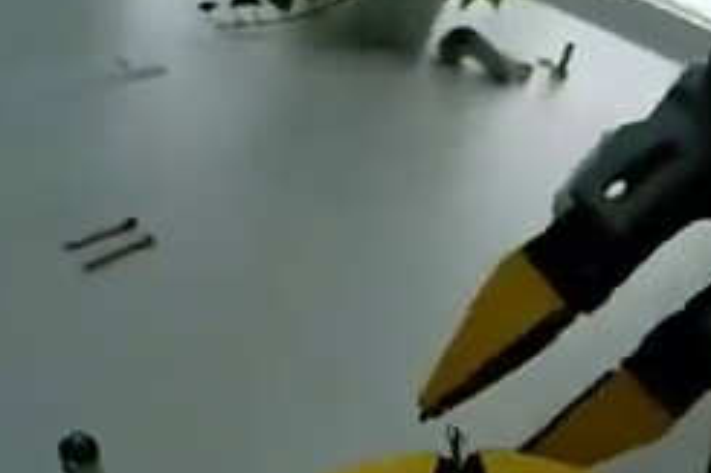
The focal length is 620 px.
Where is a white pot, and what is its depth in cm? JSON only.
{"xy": [390, 13], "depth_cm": 88.8}
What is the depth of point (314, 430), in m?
0.268
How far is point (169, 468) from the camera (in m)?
0.220
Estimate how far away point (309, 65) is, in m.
0.721
